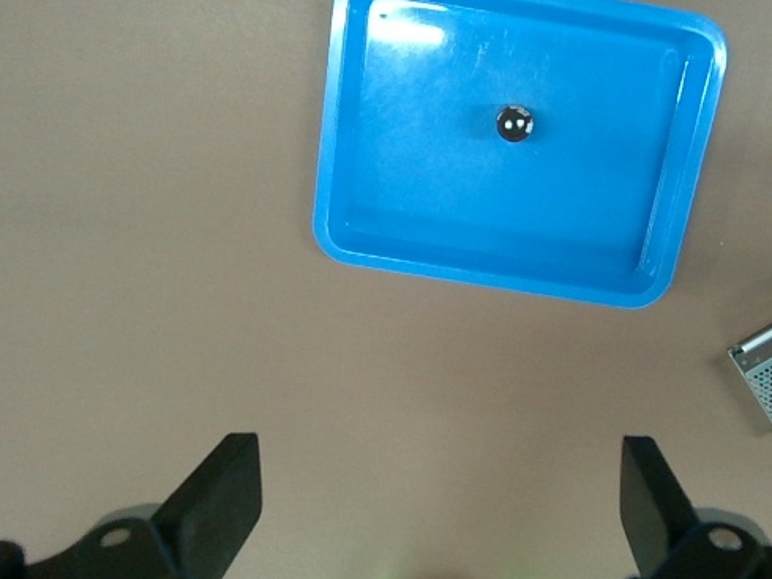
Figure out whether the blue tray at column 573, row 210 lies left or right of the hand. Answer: Right
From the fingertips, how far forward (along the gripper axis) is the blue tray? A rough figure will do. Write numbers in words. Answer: Forty-two centimetres
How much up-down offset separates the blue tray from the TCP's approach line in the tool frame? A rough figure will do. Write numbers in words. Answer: Five centimetres up
